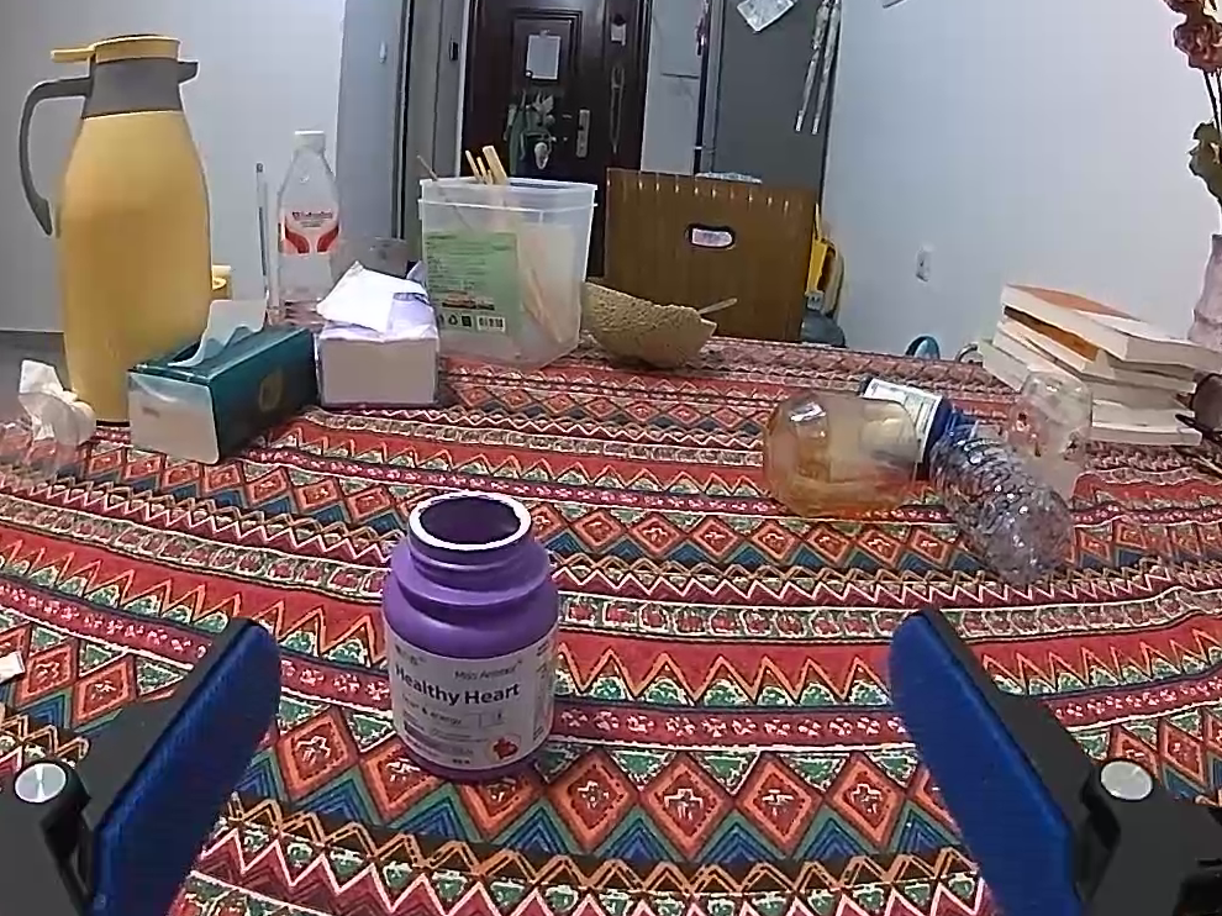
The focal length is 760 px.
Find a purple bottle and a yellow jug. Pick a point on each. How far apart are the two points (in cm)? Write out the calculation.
Purple bottle: at (467, 595), depth: about 23.5 cm
Yellow jug: at (131, 227), depth: about 49.3 cm
Gap in the image plane: about 36.3 cm
Depth gap = 49.3 - 23.5 = 25.8 cm
Total distance = sqrt(gap in the image plane^2 + depth gap^2) = sqrt(36.3^2 + 25.8^2) = 44.5 cm
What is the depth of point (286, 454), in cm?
50.7
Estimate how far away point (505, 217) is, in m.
0.693
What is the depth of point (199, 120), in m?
2.618
